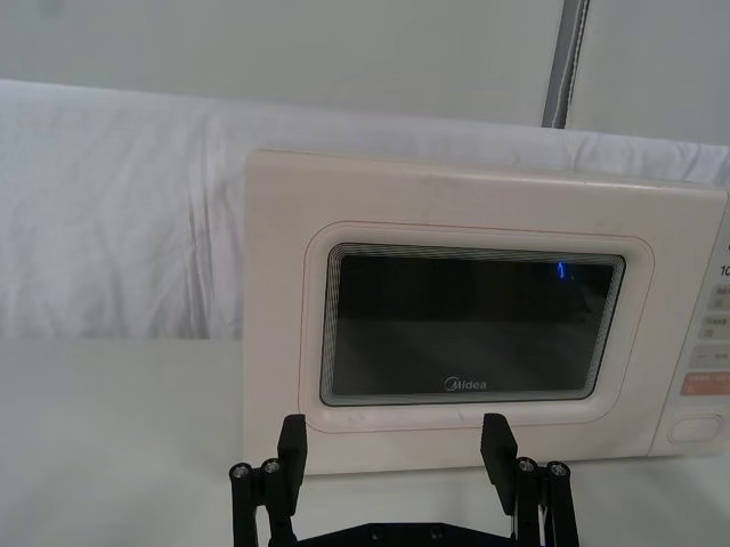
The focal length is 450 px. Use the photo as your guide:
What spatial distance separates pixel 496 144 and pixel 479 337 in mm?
397

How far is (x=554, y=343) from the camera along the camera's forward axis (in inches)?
14.03

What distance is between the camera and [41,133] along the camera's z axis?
1.849 feet

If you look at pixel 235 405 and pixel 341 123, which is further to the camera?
pixel 341 123

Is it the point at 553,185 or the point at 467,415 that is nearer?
the point at 553,185

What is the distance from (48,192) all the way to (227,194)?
0.23m

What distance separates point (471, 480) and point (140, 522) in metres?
0.25

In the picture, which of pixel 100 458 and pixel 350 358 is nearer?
pixel 350 358

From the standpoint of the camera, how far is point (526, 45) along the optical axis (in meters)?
0.84

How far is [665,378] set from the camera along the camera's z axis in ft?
1.24

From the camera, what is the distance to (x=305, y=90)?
0.80 meters

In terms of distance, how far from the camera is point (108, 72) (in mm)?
739

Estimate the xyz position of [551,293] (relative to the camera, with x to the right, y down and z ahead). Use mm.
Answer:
(138, 14, 340)

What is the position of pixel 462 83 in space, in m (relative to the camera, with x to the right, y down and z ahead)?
(0.177, -0.358, 0.842)

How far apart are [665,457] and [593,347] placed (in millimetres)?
155

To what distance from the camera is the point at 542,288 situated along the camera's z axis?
337mm

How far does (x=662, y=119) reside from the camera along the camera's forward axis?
0.91 meters

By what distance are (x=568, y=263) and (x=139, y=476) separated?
37.2 centimetres

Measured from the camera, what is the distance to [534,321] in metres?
0.35

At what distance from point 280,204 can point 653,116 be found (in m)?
0.93

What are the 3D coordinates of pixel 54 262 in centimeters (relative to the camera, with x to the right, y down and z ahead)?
(-42.2, -1.6, 60.2)

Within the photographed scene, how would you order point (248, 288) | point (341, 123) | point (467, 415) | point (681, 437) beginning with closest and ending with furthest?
point (248, 288)
point (467, 415)
point (681, 437)
point (341, 123)

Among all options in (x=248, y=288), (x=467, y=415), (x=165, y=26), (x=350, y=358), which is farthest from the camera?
(x=165, y=26)
